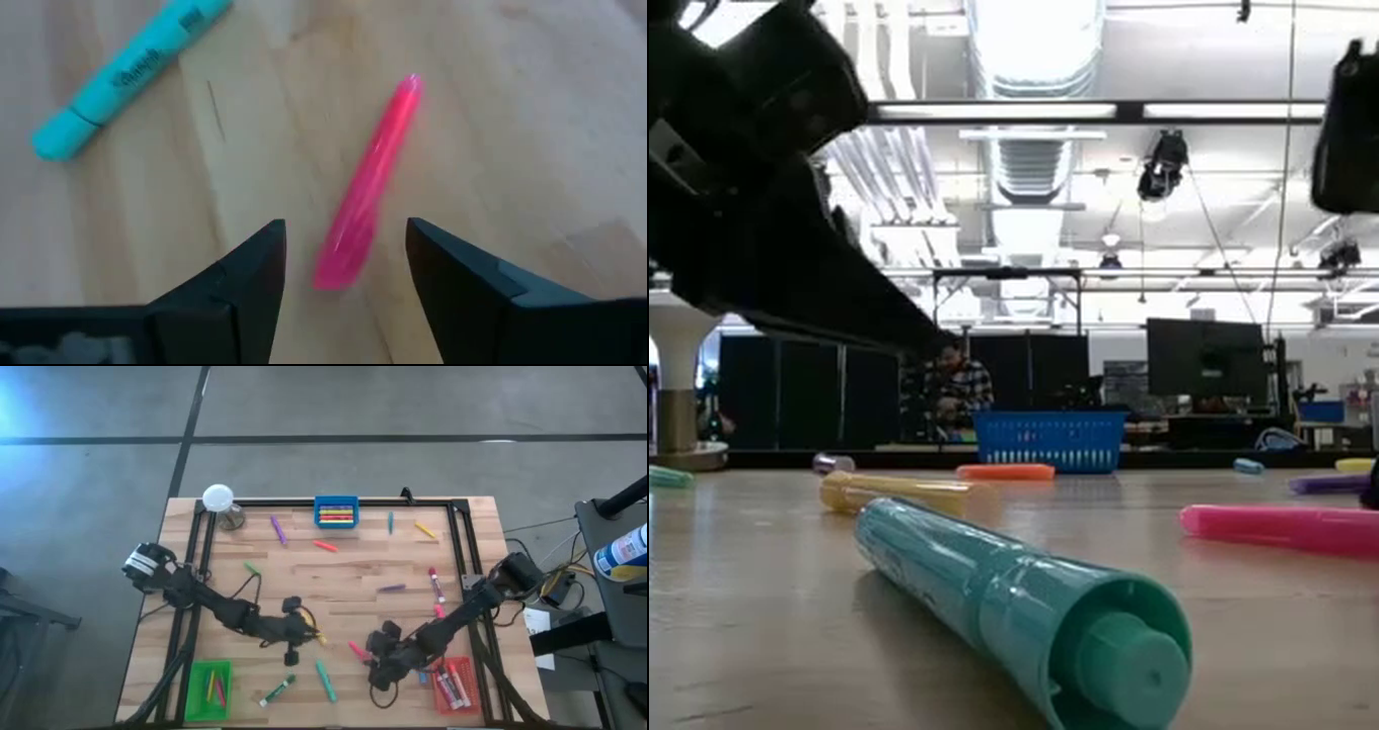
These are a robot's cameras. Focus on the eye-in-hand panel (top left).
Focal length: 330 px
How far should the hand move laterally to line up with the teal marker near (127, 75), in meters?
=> About 0.105m left.
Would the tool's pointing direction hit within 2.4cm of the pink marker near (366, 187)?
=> Yep.
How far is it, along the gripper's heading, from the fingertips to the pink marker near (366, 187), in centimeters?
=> The pink marker near (366, 187) is 2.0cm ahead.
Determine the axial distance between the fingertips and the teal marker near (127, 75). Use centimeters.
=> 6.9cm along the approach axis.
